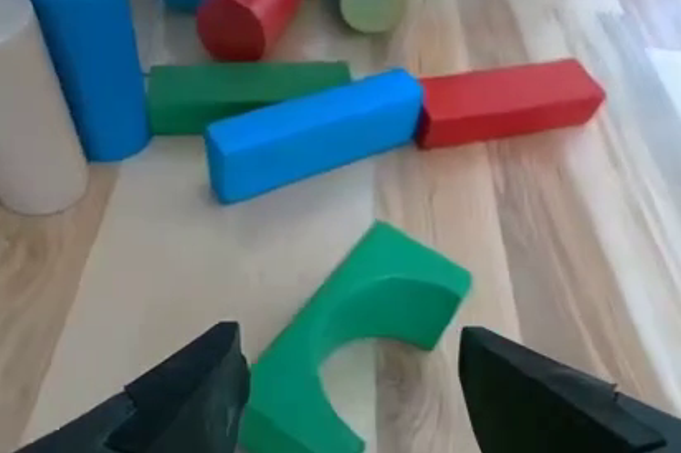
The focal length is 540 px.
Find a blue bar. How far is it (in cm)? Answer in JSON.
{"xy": [276, 144], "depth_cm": 16.8}
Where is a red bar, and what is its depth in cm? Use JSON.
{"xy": [523, 100], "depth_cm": 19.9}
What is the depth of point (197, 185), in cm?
18.4
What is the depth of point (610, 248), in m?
0.179
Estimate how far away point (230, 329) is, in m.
0.103
